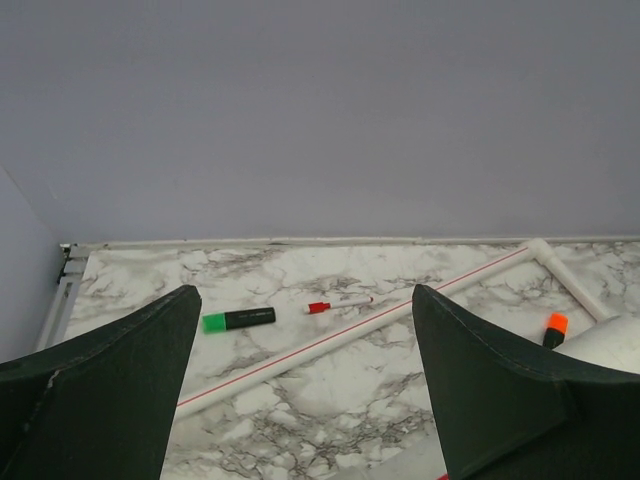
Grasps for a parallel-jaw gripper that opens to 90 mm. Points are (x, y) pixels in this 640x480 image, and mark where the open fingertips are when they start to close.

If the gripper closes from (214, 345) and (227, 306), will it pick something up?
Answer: Yes

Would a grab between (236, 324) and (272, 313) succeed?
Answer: No

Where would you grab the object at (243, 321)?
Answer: [[239, 308], [243, 334]]

